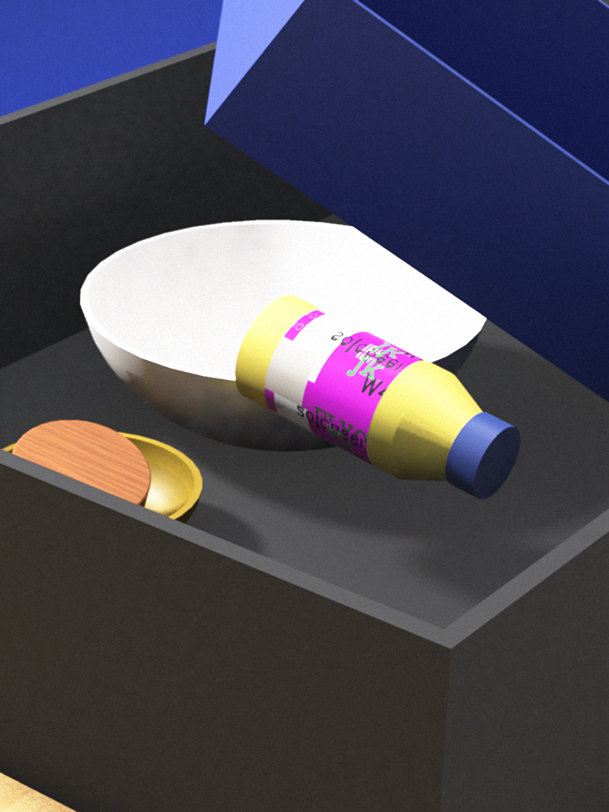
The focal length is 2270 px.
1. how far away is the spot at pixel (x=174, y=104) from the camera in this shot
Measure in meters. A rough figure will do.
1.09 metres
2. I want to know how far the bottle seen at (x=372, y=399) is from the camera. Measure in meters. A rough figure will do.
0.85 metres
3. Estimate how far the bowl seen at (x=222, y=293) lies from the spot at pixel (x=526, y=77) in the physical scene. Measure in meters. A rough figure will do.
0.17 metres
